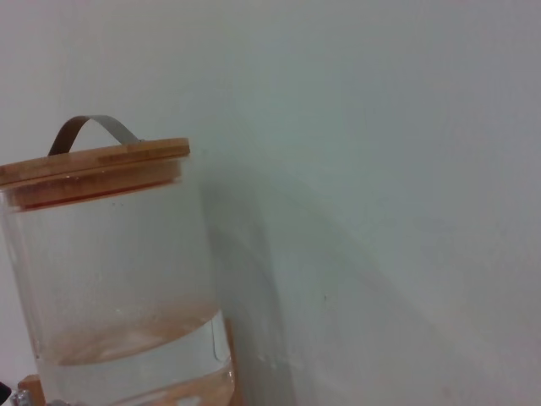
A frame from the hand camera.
Depth check: is the surface at (126, 66) in front of the surface at (48, 306) from the camera's point of view? no
Tell me how far into the scene the surface at (190, 135) sits, measured from the camera. Measure in inches. 20.0
Give the depth of the surface at (232, 170) relative to the camera. Measure in inches. 19.2
is the surface at (318, 148) closer than 10 in to the camera no
